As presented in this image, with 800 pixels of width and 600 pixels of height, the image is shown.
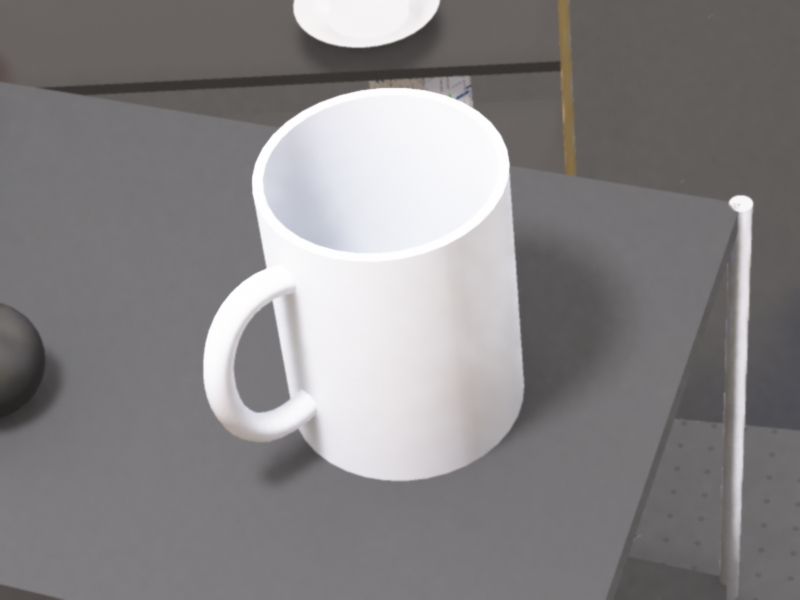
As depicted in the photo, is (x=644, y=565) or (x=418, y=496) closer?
(x=418, y=496)

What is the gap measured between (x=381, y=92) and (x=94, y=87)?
1.466 metres

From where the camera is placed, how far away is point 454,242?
691 mm

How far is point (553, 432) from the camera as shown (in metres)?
0.772

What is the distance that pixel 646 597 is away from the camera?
1009 mm

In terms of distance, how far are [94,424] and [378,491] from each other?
111 millimetres

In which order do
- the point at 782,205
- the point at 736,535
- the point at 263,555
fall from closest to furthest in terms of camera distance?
the point at 263,555
the point at 736,535
the point at 782,205

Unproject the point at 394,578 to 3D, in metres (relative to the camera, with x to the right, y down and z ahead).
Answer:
(-0.002, 0.093, 0.732)

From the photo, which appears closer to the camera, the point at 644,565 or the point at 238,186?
the point at 238,186

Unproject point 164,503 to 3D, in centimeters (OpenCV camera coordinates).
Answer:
(-8.2, 7.1, 76.4)

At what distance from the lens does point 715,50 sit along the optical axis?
2.772 m

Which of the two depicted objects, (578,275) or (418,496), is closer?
(418,496)

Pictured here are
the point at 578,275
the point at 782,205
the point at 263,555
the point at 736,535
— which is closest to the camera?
the point at 263,555

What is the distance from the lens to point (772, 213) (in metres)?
2.553

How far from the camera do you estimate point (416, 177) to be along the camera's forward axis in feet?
2.523

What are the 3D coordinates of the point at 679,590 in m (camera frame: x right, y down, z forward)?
(0.129, 0.134, 1.011)

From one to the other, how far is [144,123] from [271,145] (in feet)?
0.635

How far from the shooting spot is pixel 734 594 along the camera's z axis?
1016 mm

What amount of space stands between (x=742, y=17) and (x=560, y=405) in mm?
2108

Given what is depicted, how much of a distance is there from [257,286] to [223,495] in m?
0.096

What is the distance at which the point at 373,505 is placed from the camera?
0.756 m

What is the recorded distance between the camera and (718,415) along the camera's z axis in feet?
7.679

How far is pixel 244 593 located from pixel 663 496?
14.88 inches
